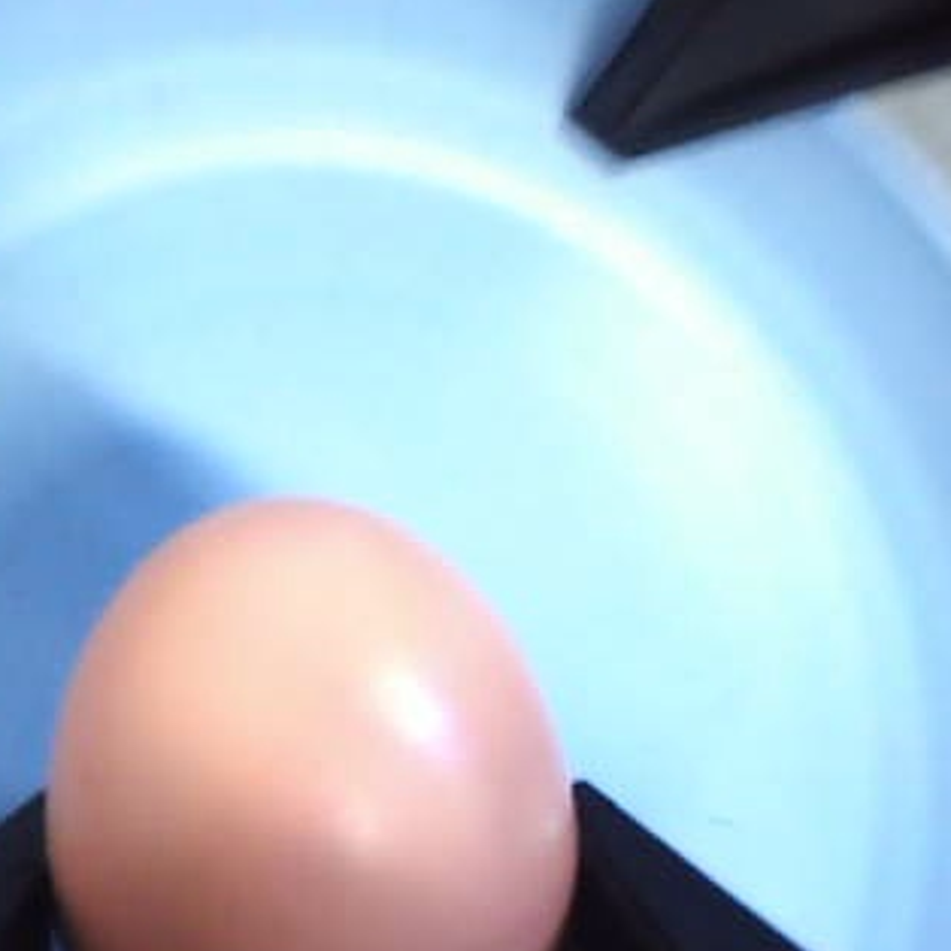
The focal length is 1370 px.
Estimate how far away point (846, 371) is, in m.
0.204
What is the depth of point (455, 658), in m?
0.100
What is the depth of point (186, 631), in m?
0.099
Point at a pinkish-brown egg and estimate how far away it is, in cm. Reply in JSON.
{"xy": [313, 804], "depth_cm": 9.1}
